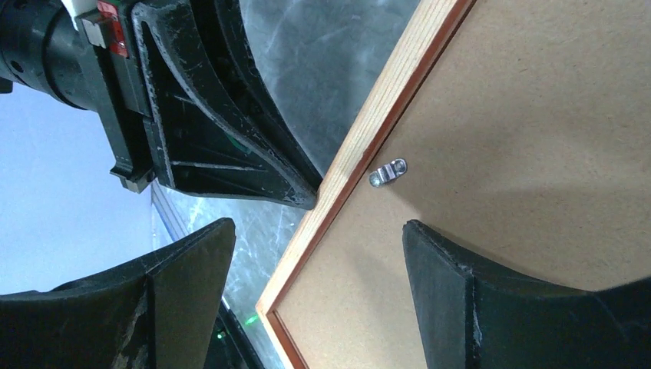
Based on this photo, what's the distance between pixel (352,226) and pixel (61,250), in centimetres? 56.2 centimetres.
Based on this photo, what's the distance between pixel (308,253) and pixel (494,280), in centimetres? 15.9 centimetres.
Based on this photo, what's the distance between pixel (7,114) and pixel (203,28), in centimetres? 37.2 centimetres.
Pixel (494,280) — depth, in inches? 3.0 inches.
